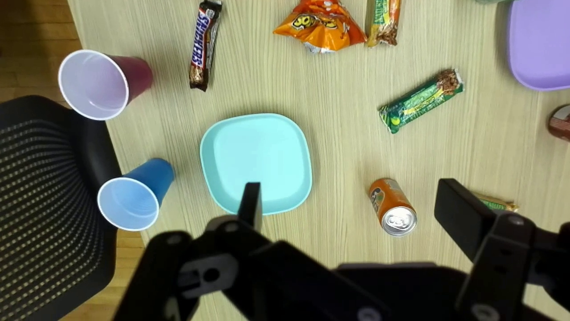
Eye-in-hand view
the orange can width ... 5.5 centimetres
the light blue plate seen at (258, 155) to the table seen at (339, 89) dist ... 18.0 centimetres
